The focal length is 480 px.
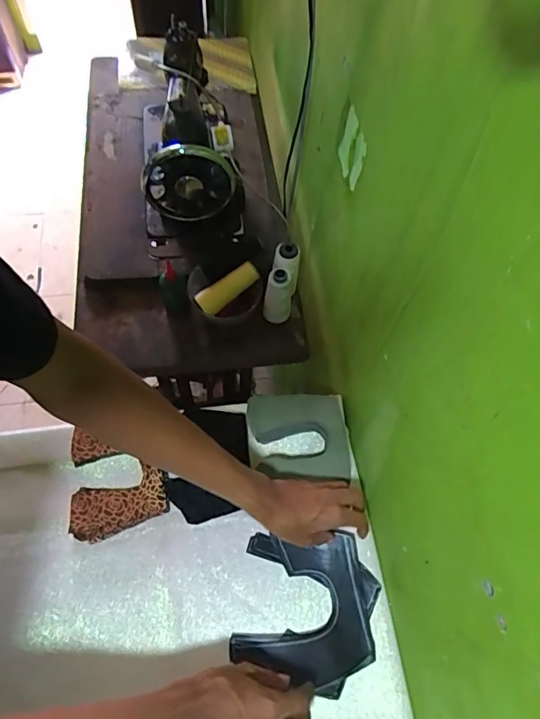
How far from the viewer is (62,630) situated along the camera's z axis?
0.600 meters

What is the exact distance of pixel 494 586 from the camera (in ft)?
1.222

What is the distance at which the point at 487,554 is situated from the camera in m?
0.378

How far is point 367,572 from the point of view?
2.123 feet

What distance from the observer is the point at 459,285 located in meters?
0.386

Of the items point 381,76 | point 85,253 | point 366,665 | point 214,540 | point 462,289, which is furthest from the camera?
point 85,253

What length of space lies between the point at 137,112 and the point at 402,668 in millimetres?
1088

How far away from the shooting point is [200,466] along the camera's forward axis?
51.0cm

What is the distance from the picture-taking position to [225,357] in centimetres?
80.6

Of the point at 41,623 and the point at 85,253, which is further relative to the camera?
the point at 85,253

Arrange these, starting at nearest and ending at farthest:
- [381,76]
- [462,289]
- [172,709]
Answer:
[462,289], [172,709], [381,76]

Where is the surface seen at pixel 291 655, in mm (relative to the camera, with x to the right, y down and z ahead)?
(27, 368, 593)

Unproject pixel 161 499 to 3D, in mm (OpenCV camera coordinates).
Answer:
(-150, 194, 661)

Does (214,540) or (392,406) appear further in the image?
(214,540)

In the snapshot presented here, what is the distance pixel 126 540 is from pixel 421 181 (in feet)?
1.921

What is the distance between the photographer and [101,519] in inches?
25.12

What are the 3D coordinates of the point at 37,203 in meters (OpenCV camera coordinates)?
(-0.974, -0.651, 1.994)

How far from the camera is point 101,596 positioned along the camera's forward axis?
0.621 m

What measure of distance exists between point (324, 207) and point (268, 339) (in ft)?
0.768

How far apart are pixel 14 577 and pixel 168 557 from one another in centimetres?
19.7

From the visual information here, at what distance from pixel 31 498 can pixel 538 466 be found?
2.068ft

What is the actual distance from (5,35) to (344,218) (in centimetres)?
193.0
